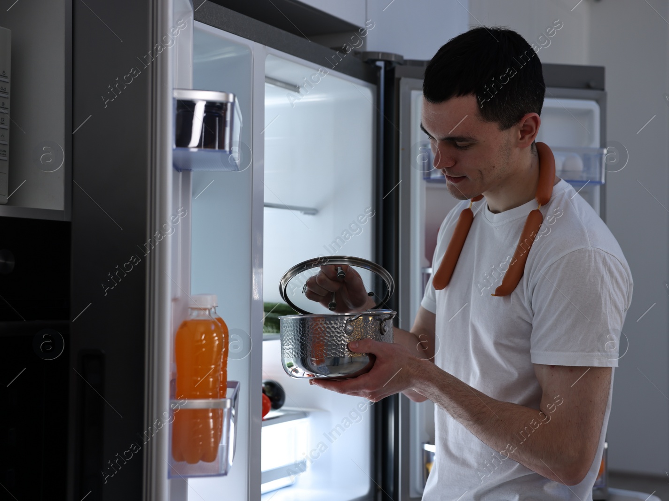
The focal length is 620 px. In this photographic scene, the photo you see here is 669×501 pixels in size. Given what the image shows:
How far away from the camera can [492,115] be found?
44.7 inches

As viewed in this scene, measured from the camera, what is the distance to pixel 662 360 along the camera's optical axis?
9.45 feet

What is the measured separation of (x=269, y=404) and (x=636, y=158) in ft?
7.46

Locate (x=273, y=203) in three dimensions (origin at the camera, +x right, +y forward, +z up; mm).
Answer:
(-182, 1835, 142)

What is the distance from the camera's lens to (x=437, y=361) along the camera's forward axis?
1.37 meters

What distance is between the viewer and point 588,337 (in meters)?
1.02

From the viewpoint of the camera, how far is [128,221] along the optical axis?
843 millimetres

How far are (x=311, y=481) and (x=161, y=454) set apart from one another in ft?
4.11

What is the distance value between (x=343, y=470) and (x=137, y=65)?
1.45m

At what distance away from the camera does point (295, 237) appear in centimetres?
193

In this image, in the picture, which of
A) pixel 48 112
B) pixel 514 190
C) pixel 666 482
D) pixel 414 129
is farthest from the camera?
pixel 666 482

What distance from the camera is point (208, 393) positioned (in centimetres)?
88

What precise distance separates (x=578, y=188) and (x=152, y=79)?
61.6 inches

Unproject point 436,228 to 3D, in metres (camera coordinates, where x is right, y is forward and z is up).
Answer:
(0.32, 1.95, 0.07)

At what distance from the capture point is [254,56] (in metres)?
1.48

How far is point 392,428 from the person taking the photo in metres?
1.87

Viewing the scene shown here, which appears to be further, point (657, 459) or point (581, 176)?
point (657, 459)

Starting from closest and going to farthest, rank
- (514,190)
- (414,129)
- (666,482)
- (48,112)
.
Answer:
(48,112)
(514,190)
(414,129)
(666,482)

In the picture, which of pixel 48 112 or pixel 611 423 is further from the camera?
pixel 611 423

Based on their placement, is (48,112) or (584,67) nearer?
(48,112)

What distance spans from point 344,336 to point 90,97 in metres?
0.52

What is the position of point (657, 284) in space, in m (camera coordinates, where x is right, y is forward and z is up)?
(1.52, 2.90, -0.16)

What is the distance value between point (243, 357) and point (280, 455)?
1.70 ft
